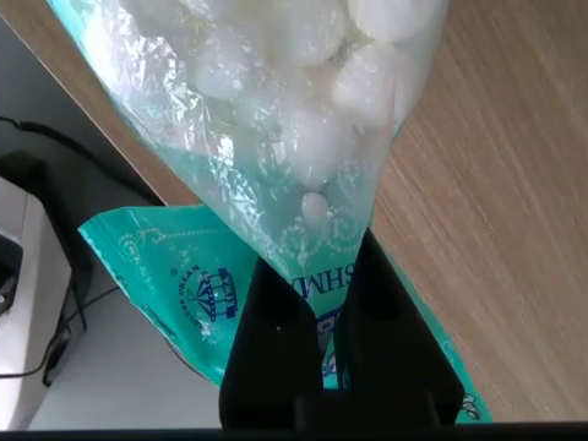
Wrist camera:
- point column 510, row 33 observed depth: 288 millimeters
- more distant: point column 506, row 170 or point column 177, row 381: point column 177, row 381
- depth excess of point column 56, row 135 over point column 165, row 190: 597 millimeters
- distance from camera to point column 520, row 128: 305 millimeters
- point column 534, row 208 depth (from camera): 322 millimeters
